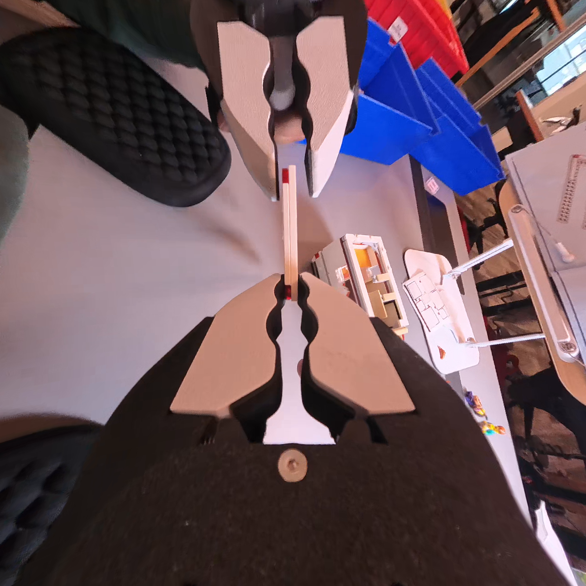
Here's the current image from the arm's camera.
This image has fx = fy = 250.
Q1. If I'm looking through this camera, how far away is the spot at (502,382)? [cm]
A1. 178.7 cm

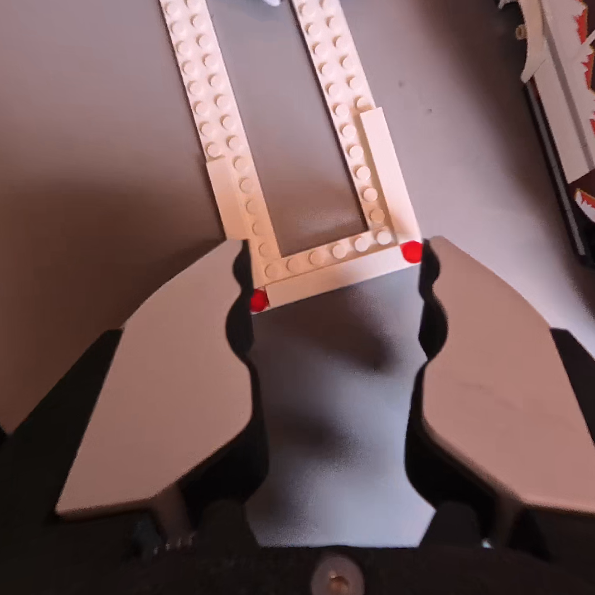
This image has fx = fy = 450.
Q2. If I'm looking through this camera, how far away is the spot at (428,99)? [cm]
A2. 15.7 cm

